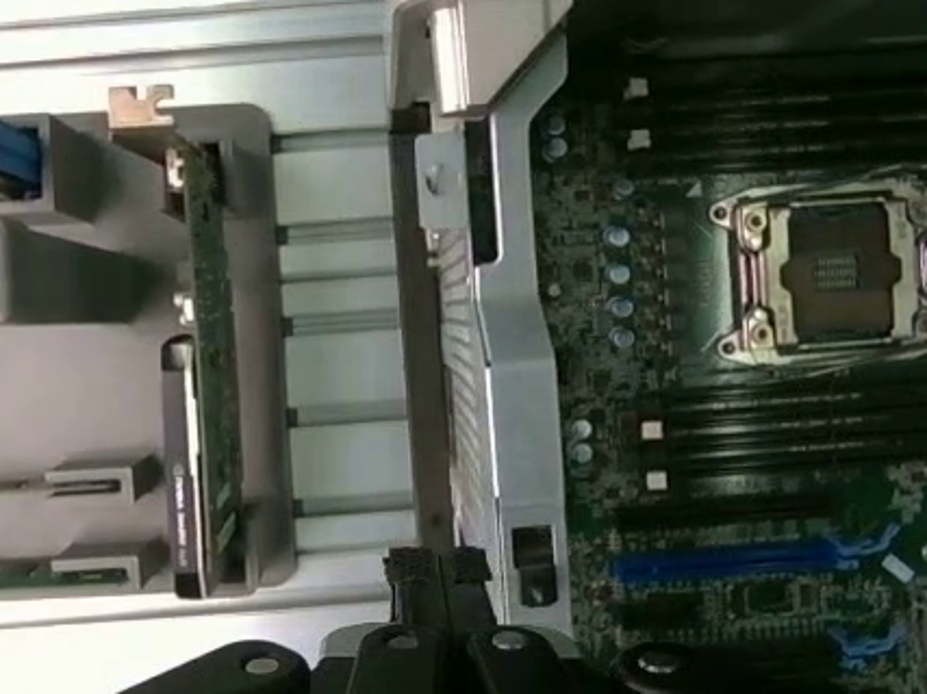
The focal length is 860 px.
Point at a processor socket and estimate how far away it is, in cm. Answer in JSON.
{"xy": [834, 259], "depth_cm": 35.2}
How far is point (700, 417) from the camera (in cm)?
35.3
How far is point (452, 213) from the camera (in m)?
0.219
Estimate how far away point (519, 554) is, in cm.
20.5
